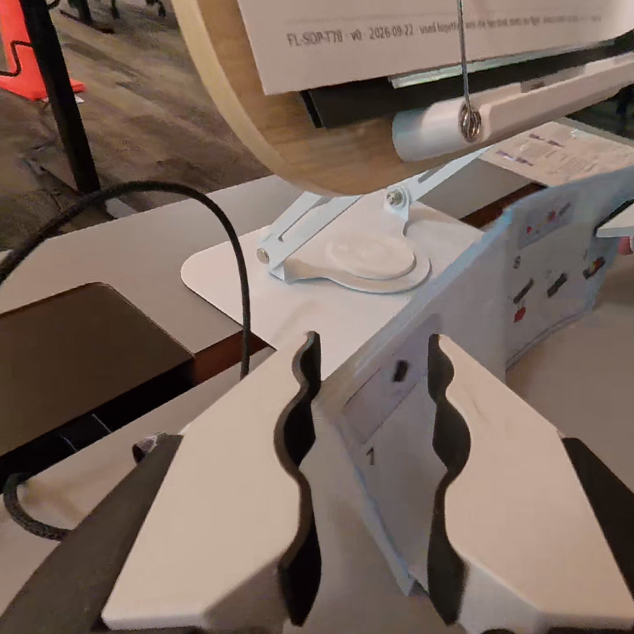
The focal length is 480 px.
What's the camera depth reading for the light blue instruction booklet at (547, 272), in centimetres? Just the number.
25.6
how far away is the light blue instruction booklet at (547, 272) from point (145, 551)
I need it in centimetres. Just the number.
24.8
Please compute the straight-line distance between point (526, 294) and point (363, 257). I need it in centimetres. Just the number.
12.5
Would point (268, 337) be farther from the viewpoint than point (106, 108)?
No
